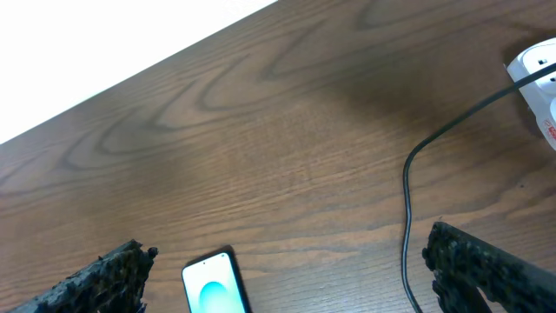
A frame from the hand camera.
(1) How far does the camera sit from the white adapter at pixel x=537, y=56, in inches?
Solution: 10.0 inches.
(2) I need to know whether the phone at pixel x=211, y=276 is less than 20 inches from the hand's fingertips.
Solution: Yes.
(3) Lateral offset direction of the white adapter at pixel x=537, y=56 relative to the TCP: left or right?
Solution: Right.
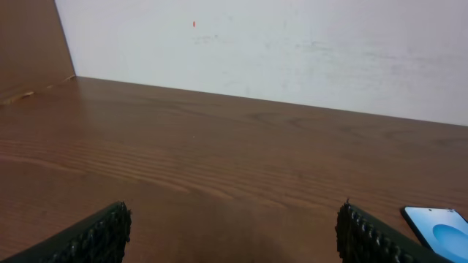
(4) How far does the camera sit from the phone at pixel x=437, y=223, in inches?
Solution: 11.8 inches.
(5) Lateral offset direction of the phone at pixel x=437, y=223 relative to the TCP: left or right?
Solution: Right.
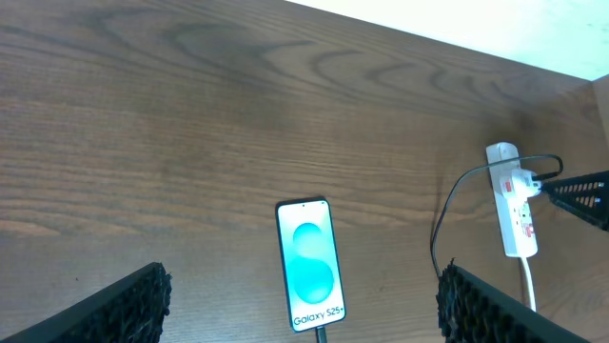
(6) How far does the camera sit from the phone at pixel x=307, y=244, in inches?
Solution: 15.8 inches.
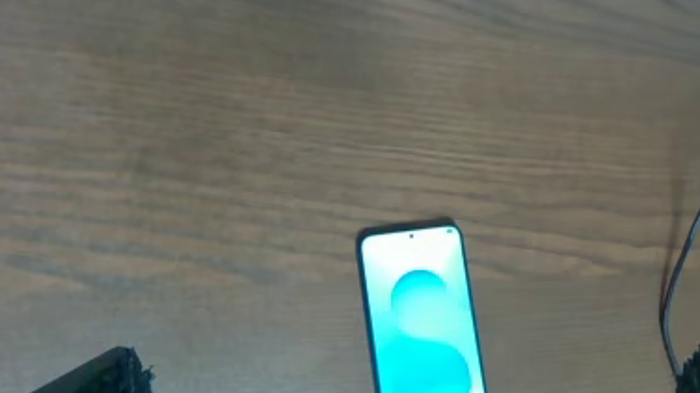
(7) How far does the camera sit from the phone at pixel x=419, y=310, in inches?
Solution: 15.9 inches.
